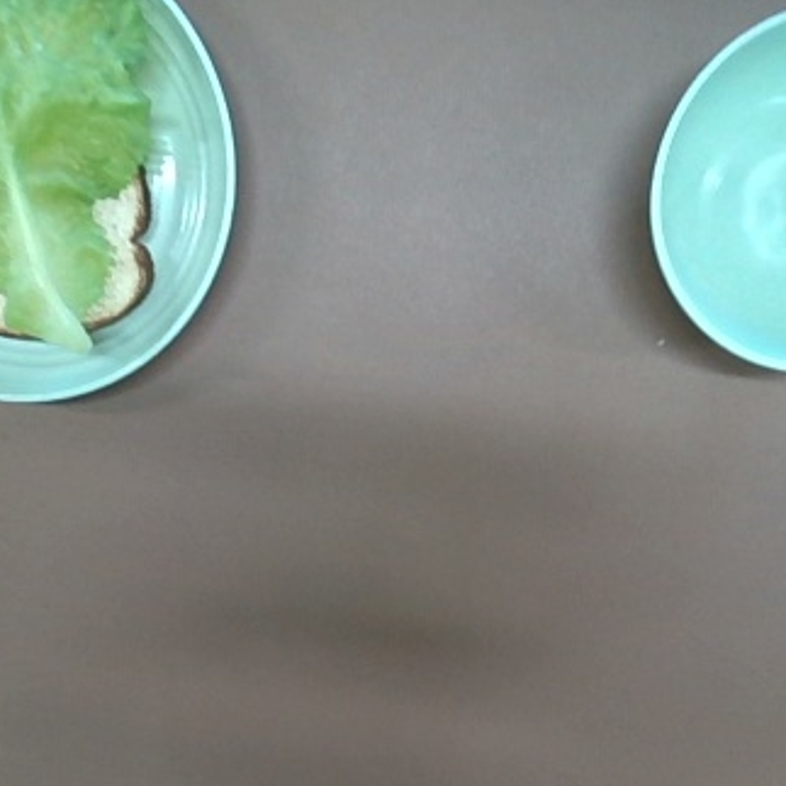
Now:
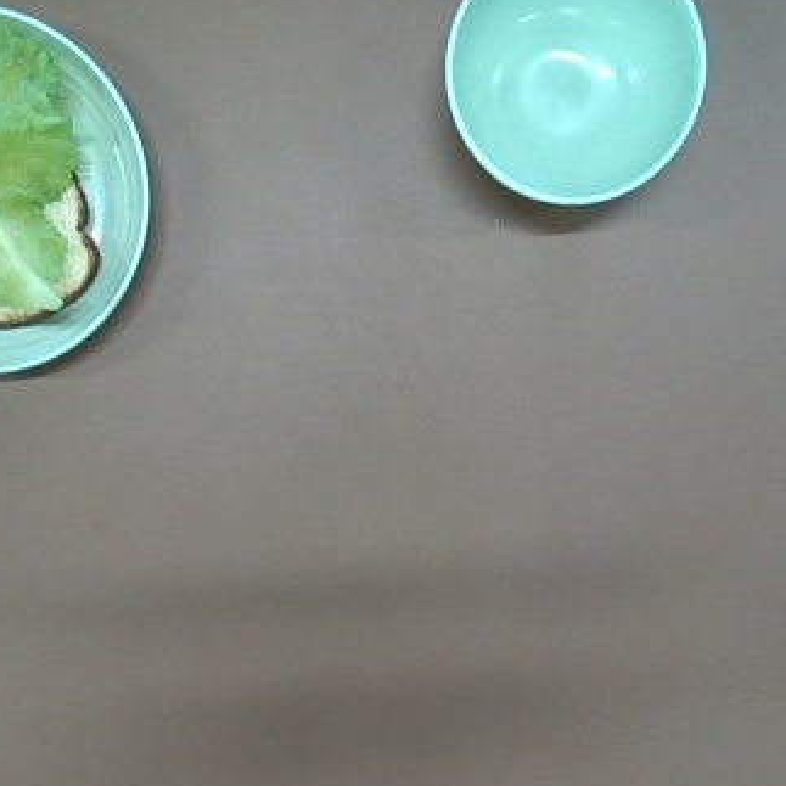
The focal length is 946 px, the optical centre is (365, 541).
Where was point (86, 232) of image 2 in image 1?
[142, 243]
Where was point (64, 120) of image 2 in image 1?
[141, 100]
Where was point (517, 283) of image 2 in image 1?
[665, 424]
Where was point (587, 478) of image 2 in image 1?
[687, 669]
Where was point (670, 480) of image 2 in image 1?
[784, 694]
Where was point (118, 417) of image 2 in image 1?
[137, 473]
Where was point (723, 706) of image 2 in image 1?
out of view
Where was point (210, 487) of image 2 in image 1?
[233, 580]
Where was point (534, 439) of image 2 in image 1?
[636, 611]
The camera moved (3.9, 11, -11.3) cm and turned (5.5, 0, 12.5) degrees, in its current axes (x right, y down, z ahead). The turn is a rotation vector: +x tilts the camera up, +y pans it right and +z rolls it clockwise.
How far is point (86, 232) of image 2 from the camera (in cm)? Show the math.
Match in image 1: (142, 243)
Lens distortion: small
Corrected for the turn = (142, 243) rotated by (-5.5, 0, -12.5) degrees = (99, 393)
Shift in y = 393 - 232 = 161 px
Pixels from centre = 393 - 541 = -148 px
Depth = (focal length * move down - pixels from centre * move ahead) / shift = (946 * 11 - (-148) * (-11.3)) / 161 = (10406 - 1672.4) / 161 = 8733.6 / 161 = 54.2 cm
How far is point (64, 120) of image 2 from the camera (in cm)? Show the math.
Match in image 1: (141, 100)
Lens distortion: small
Corrected for the turn = (141, 100) rotated by (-5.5, 0, -12.5) degrees = (72, 261)
Shift in y = 261 - 120 = 141 px
Pixels from centre = 261 - 541 = -280 px
Depth = (focal length * move down - pixels from centre * move ahead) / shift = (946 * 11 - (-280) * (-11.3)) / 141 = (10406 - 3164) / 141 = 7242 / 141 = 51.4 cm
